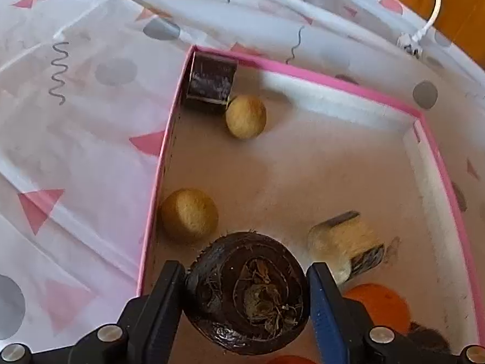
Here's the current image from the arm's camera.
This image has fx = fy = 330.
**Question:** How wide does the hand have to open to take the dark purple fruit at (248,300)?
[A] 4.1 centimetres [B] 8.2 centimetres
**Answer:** [A] 4.1 centimetres

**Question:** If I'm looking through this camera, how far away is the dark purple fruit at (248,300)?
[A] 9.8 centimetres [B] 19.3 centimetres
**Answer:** [A] 9.8 centimetres

